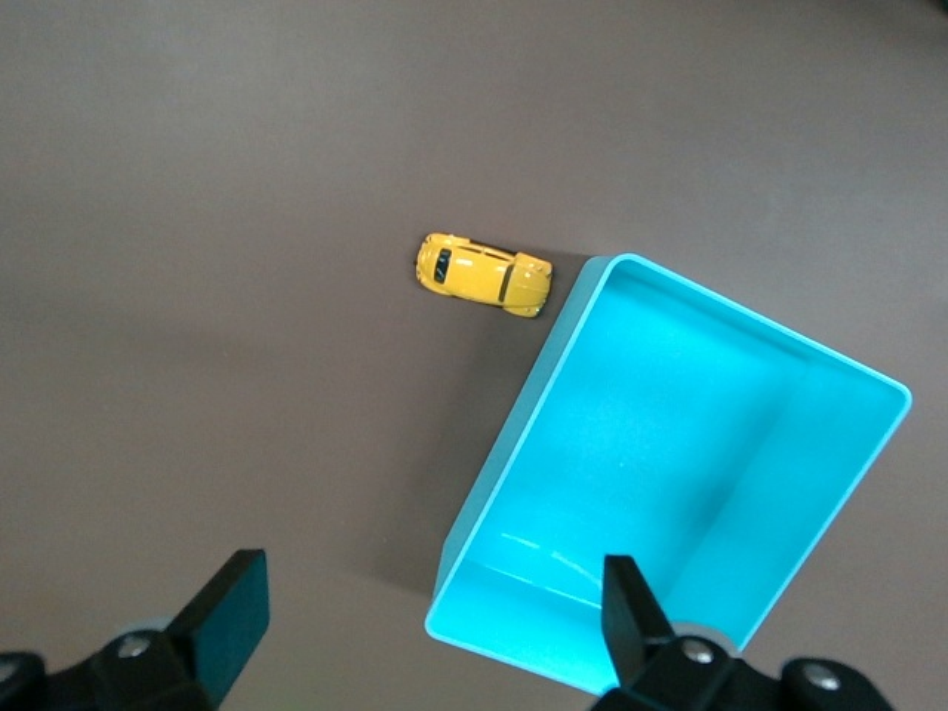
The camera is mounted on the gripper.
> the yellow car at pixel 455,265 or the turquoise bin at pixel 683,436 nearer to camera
The yellow car, by the look of it.
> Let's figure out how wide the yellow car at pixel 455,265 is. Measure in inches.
Approximately 1.7in.
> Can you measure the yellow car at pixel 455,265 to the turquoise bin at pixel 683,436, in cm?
25.4cm
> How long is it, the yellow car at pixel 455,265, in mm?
I'd guess 104mm.
